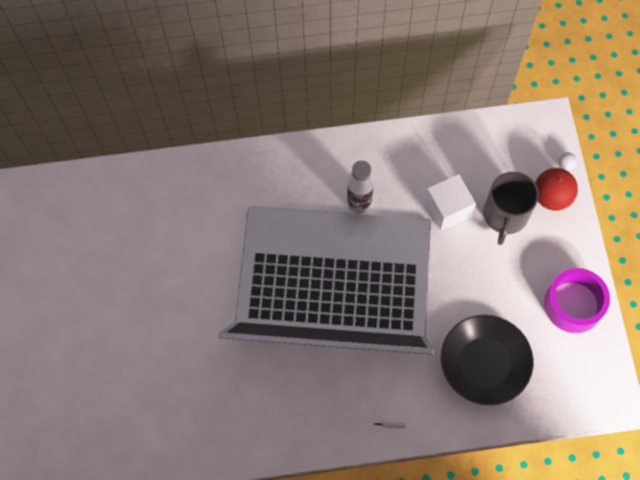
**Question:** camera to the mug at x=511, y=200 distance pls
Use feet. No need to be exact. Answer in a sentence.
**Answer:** The mug at x=511, y=200 sits about 6 feet away.

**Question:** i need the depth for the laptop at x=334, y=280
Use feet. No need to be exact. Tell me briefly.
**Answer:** About 6 feet from the camera.

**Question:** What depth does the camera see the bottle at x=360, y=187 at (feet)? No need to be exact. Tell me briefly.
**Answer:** Depth: 5 feet.

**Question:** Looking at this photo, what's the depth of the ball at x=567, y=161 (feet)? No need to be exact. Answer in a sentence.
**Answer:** Its depth is about 6 feet.

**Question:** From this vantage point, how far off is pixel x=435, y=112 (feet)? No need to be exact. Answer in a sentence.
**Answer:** I'd estimate 8 feet.

